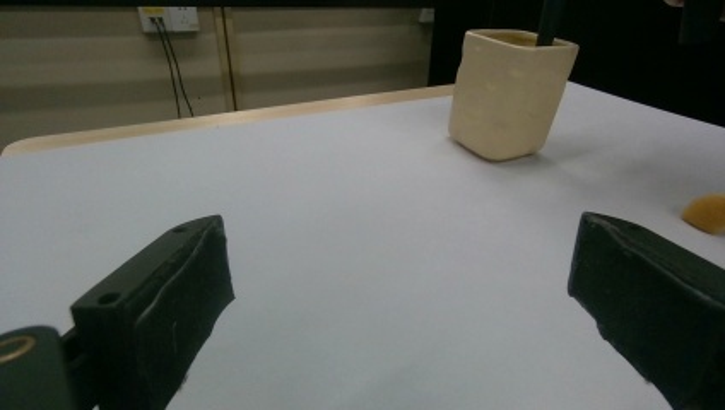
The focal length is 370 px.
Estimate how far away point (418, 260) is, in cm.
24.3
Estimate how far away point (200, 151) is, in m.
0.349
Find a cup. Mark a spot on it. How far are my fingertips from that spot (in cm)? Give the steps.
Where the fingertips would meet: pixel (394, 230), depth ~ 11.4 cm
Cup: pixel (510, 93), depth ~ 32.3 cm
Forward = object depth - fingertip depth = 32.3 - 11.4 = 20.9 cm
Right of the fingertips ~ 11.9 cm
Down from the fingertips ~ -10.6 cm
Straight-line distance = sqrt(forward**2 + right**2 + down**2) = sqrt(20.9**2 + 11.9**2 + (-10.6)**2) = 26.3 cm
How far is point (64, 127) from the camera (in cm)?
120.7
